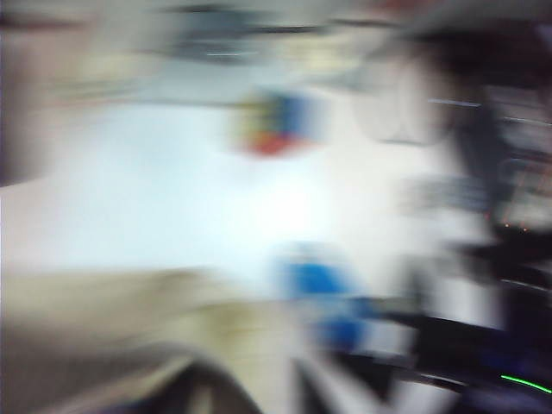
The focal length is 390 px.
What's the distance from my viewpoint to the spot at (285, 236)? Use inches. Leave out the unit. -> 18.4
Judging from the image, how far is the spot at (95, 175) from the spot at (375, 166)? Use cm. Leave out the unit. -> 42.2
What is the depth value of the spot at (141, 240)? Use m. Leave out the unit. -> 0.356
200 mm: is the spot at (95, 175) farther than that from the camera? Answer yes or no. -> Yes
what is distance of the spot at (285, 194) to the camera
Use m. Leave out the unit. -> 0.485
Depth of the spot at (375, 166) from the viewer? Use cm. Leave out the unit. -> 62.6
